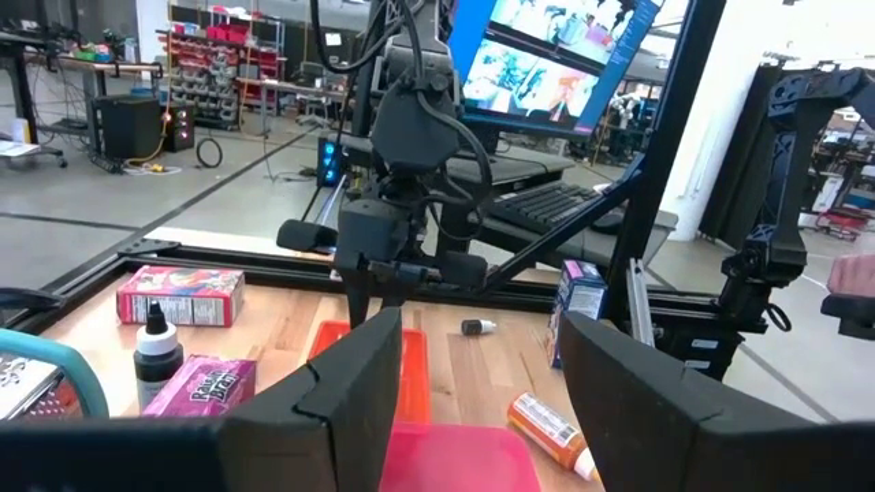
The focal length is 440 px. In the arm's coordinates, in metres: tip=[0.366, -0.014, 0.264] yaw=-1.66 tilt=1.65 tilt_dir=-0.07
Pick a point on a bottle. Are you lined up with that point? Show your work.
Bottle: at (159, 356)
Going straight down, the gripper lands: below the picture
Gap right in the picture: about -0.212 m
Gap up in the picture: about 0.207 m
Picture right, in the arm's axes = (cos(yaw), sin(yaw)) = (cos(-1.66), sin(-1.66)) = (-0.089, -0.996)
Picture up, in the arm's axes = (-sin(yaw), cos(yaw)) = (0.996, -0.089)
Move = gap right * picture right + gap up * picture up = -0.212 * (-0.089, -0.996) + 0.207 * (0.996, -0.089) = (0.225, 0.193) m
Goal = tip + move = (0.366, -0.014) + (0.225, 0.193) = (0.591, 0.179) m
Length of the move = sqrt(0.225^2 + 0.193^2) = 0.296 m
Lined up (within 0.02 m)? 0.296 >= 0.02, so no
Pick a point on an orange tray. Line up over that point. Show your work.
Orange tray: at (414, 401)
Going straight down, the gripper lands: below the picture
Gap right in the picture: about -0.008 m
Gap up in the picture: about 0.278 m
Picture right, in the arm's axes = (cos(yaw), sin(yaw)) = (cos(-1.66), sin(-1.66)) = (-0.089, -0.996)
Picture up, in the arm's axes = (-sin(yaw), cos(yaw)) = (0.996, -0.089)
Move = gap right * picture right + gap up * picture up = -0.008 * (-0.089, -0.996) + 0.278 * (0.996, -0.089) = (0.278, -0.017) m
Goal = tip + move = (0.366, -0.014) + (0.278, -0.017) = (0.644, -0.031) m
Length of the move = sqrt(0.278^2 + (-0.017)^2) = 0.279 m
Lined up already (within 0.02 m)? 0.279 >= 0.02, so no
